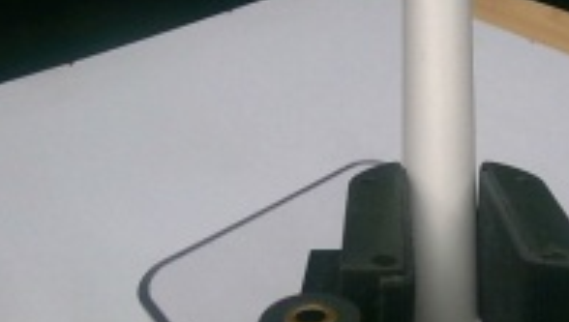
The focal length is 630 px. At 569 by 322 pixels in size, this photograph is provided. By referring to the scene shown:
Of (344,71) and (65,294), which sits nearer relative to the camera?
(65,294)

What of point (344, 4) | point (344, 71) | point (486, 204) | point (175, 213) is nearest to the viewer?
point (486, 204)

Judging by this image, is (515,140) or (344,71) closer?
(515,140)

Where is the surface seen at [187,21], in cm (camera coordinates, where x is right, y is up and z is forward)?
(-8.0, 11.8, 55.5)

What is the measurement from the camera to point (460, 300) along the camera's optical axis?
0.301 feet

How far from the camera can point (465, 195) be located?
9.3 cm

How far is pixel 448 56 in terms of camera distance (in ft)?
0.295

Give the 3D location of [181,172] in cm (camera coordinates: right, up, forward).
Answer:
(-5.2, -0.6, 33.9)

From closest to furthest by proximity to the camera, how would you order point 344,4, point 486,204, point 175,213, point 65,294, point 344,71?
point 486,204
point 65,294
point 175,213
point 344,71
point 344,4

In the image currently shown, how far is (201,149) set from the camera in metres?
0.357

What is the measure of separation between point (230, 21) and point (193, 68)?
8.0 cm

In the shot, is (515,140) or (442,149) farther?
(515,140)

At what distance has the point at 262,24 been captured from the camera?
494 millimetres

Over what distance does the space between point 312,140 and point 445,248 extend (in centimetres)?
25.9

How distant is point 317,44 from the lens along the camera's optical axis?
455 mm

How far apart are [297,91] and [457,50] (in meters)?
0.312

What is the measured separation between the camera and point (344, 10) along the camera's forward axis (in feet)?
1.662

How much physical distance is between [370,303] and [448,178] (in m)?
0.030

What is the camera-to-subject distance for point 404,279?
7.0cm

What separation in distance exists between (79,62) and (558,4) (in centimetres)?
126.1

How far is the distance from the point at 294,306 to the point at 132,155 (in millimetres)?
301

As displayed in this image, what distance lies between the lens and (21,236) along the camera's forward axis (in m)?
0.310

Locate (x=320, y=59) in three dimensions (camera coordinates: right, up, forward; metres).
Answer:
(0.026, 0.069, 0.434)
